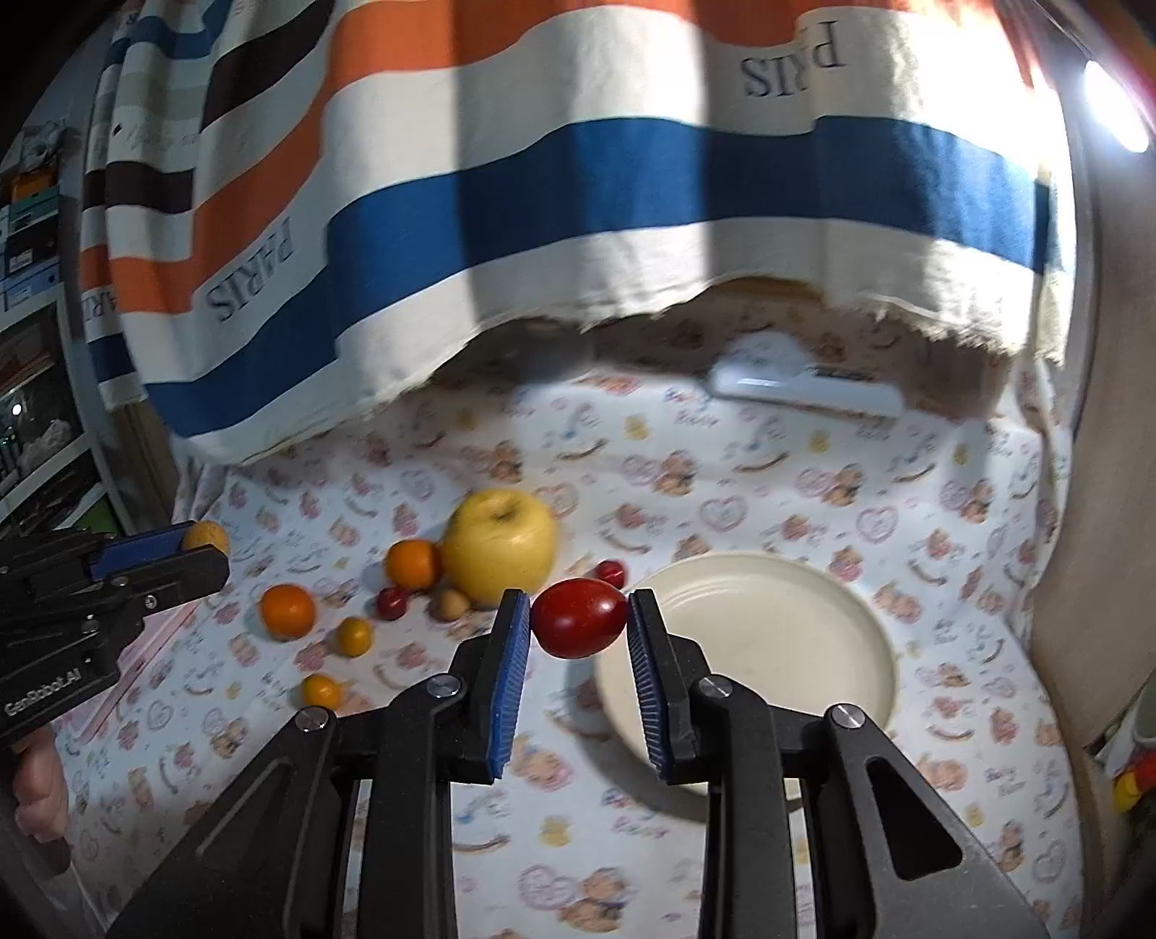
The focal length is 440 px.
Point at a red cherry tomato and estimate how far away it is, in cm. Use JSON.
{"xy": [576, 617], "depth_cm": 11.9}
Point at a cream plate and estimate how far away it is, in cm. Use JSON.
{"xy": [772, 624], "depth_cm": 28.2}
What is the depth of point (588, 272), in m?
0.212
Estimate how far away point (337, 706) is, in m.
0.236
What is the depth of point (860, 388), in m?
0.244
